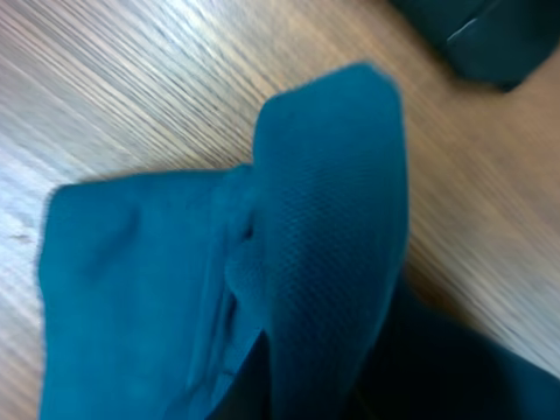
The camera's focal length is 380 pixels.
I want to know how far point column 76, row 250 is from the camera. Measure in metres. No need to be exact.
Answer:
Approx. 0.16 metres
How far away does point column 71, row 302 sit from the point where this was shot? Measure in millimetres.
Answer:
Approx. 164 millimetres
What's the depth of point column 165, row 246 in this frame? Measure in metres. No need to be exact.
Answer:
Approx. 0.16 metres
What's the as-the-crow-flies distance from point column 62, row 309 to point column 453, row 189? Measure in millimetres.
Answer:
Approx. 174 millimetres
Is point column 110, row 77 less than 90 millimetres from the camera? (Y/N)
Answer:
N
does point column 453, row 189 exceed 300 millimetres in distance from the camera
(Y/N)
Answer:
N
